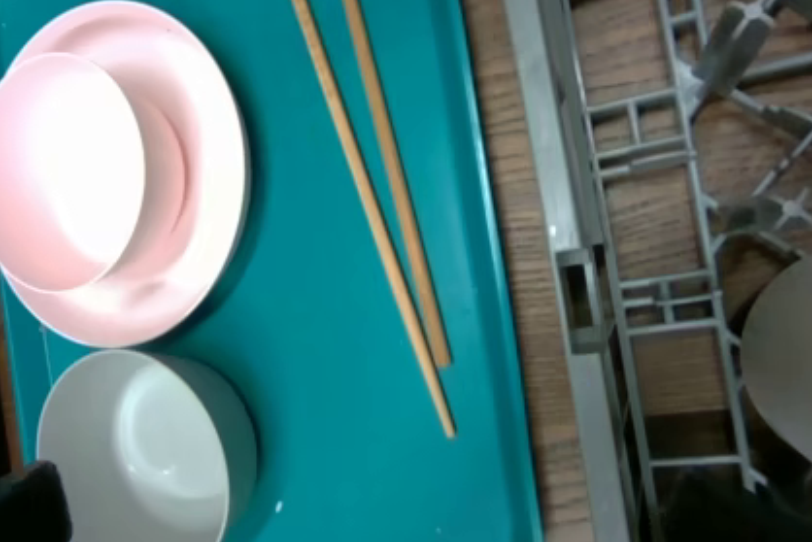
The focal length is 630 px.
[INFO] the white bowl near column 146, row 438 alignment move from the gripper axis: left: 12.4 cm, down: 16.5 cm
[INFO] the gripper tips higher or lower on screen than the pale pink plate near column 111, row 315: lower
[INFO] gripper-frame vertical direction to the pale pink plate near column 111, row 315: down
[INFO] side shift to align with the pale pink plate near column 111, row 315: left: 14.3 cm
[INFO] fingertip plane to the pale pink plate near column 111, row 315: 23.8 cm
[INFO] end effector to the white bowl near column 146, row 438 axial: 21.2 cm
